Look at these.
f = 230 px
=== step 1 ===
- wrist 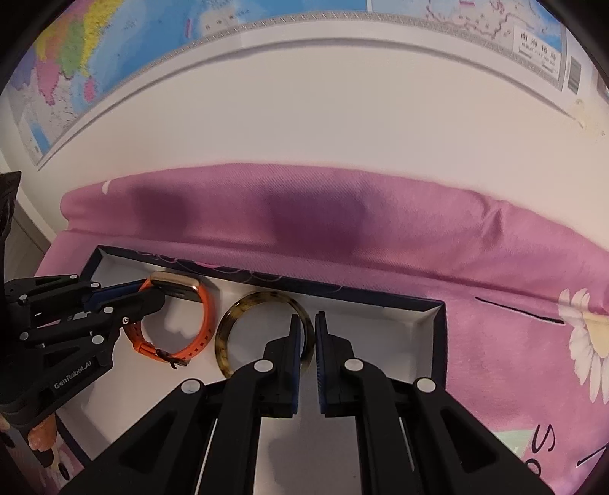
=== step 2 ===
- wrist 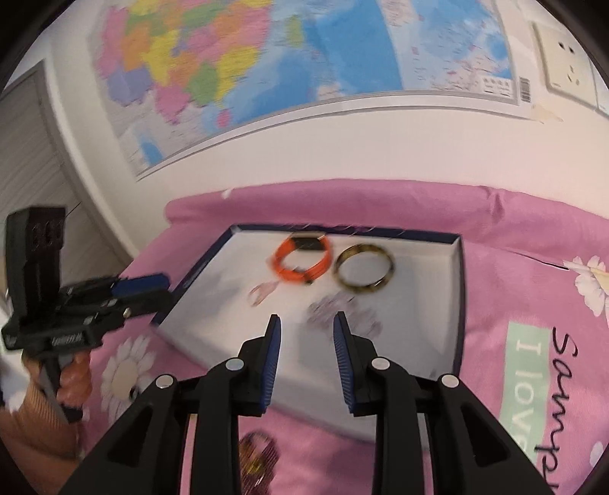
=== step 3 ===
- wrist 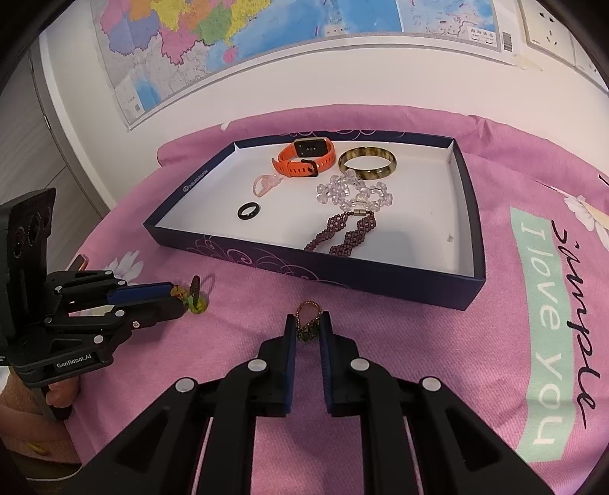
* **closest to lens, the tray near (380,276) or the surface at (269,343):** surface at (269,343)
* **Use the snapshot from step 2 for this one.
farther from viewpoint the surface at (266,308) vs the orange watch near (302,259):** orange watch near (302,259)
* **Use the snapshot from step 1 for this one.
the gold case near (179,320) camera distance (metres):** 0.148
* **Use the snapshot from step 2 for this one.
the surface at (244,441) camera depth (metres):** 0.141
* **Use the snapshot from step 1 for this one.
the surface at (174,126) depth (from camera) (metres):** 0.158
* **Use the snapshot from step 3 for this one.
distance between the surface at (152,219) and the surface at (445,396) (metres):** 0.286
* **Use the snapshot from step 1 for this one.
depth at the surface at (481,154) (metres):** 0.114
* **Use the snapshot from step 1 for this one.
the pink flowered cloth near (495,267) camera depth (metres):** 0.150
